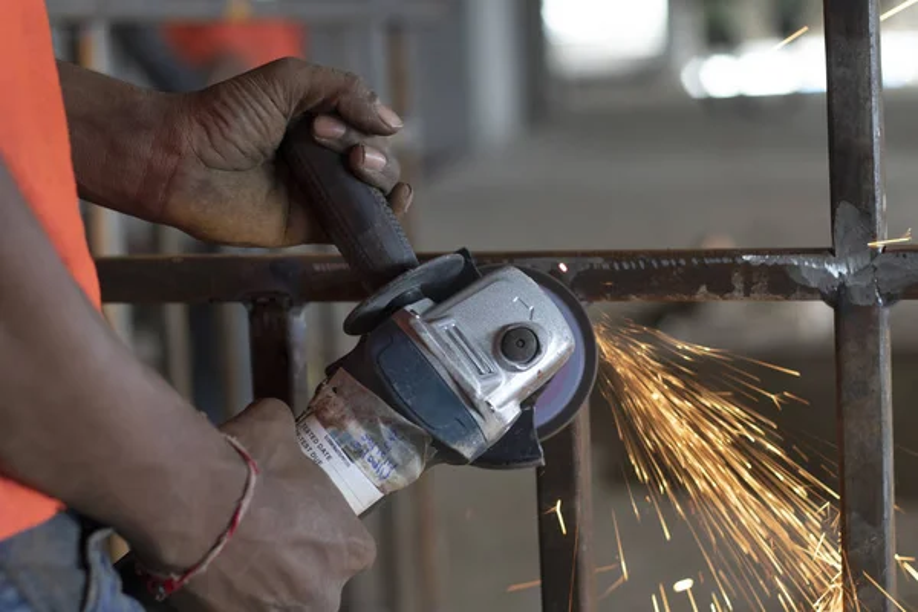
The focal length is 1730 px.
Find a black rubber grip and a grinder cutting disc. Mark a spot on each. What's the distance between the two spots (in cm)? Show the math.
Black rubber grip: pixel (348, 210), depth ≈ 116.5 cm
Grinder cutting disc: pixel (576, 366), depth ≈ 115.7 cm
Offset across the image ≈ 18.5 cm
Depth offset = 116.5 − 115.7 = 0.8 cm
Straight-line distance = √(offset across the image² + depth offset²) = √(18.5² + 0.8²) = 18.5 cm
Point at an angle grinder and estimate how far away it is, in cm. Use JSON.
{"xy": [429, 355], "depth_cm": 105.4}
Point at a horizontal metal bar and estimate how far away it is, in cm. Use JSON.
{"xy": [568, 268], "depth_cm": 117.4}
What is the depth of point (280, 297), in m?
1.230
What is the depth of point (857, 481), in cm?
113.2
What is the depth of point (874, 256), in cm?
112.4
